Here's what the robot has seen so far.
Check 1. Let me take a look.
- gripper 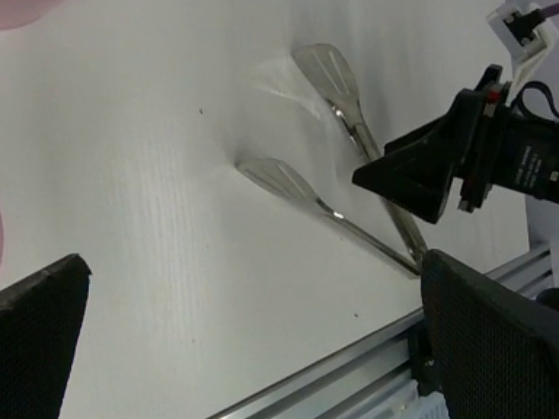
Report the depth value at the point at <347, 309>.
0.505 m
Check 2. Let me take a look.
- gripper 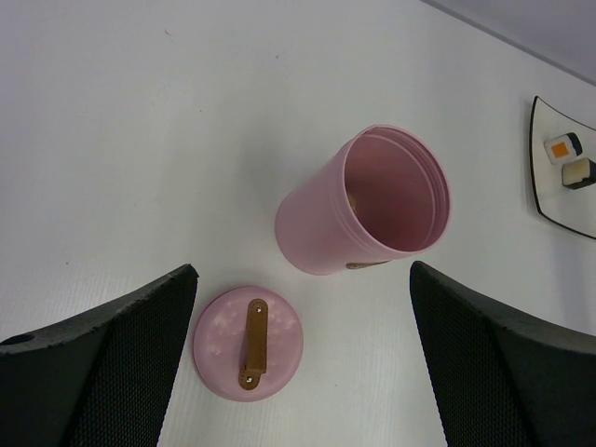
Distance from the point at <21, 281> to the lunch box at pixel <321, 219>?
0.261 m
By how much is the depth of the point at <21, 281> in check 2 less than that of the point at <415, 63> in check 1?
0.287 m
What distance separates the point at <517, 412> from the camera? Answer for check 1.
0.096 m
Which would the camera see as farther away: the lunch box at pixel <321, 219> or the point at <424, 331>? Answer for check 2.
The lunch box at pixel <321, 219>
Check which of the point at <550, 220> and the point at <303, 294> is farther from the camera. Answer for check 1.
The point at <550, 220>
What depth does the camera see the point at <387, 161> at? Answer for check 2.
0.333 m
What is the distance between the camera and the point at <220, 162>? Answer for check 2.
0.396 m
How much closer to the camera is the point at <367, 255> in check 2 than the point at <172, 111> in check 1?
0.084 m
